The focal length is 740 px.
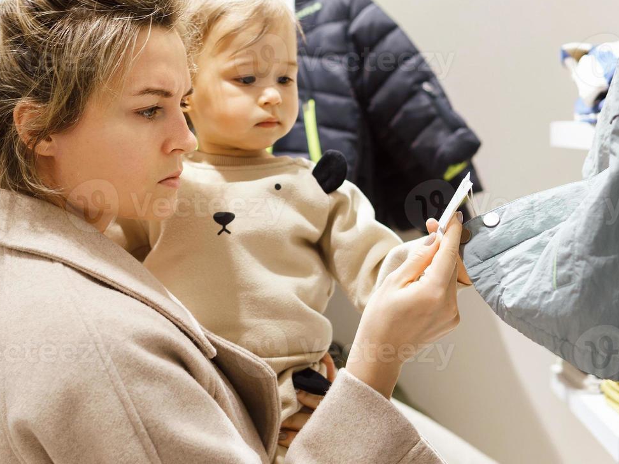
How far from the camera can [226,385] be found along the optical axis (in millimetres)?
863

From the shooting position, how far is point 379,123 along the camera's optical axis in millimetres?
1760

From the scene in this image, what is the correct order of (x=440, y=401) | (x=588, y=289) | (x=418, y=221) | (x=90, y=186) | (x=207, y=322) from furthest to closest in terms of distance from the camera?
(x=440, y=401) > (x=418, y=221) > (x=207, y=322) > (x=90, y=186) > (x=588, y=289)

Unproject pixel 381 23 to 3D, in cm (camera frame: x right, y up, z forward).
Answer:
(17, 49, 174)

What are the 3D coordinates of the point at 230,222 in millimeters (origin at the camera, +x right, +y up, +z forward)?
(-116, 14, 1080)

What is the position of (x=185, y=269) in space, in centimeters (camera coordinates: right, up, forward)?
(-18, -5, 108)

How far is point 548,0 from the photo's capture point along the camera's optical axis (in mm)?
1979

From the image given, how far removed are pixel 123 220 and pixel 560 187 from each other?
667mm

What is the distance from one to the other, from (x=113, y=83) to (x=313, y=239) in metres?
0.42

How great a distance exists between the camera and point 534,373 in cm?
208

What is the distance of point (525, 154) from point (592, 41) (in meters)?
0.34

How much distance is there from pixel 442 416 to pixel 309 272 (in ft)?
3.83

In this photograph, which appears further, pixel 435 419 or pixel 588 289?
pixel 435 419

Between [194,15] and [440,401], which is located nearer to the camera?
[194,15]

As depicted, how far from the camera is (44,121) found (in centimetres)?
79

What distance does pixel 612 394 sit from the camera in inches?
49.6

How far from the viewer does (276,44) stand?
1095mm

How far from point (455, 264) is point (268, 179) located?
394 millimetres

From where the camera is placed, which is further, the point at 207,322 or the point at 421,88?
the point at 421,88

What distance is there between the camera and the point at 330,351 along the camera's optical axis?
1.31 metres

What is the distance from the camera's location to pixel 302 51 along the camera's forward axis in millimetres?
1744

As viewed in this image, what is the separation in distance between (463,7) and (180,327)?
1.50 meters

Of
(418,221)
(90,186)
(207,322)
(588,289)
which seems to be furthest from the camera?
(418,221)
